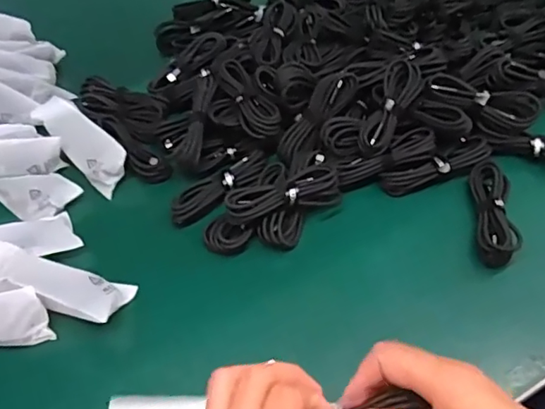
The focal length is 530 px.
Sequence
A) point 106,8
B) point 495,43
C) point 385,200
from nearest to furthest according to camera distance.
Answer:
point 385,200 → point 495,43 → point 106,8

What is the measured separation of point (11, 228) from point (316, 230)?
0.926ft

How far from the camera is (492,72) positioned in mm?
549

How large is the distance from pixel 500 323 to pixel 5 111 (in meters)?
0.557

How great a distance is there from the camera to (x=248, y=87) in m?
0.563

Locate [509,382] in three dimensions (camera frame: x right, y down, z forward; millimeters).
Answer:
(180, 135, 401)

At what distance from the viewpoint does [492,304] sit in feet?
1.451

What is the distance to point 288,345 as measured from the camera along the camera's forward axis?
46.8 cm

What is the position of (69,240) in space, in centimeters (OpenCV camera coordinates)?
(-19.2, 3.4, 50.5)

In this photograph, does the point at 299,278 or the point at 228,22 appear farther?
the point at 228,22

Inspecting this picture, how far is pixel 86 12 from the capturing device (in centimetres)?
204.6

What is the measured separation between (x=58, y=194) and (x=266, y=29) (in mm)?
300

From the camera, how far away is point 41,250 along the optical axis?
0.494 metres

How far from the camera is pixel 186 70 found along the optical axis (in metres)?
0.631

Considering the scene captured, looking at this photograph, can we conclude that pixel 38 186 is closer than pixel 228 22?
Yes

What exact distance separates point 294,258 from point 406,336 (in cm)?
12.0

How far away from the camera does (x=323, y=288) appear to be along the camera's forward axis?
0.480m

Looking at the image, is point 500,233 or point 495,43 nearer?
point 500,233

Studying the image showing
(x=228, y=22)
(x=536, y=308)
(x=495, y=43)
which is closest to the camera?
(x=536, y=308)

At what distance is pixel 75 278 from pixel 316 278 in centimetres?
21.2

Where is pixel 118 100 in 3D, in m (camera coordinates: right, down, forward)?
(-0.177, -0.119, 0.612)

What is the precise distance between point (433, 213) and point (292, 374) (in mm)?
263

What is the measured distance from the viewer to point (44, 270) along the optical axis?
464 millimetres
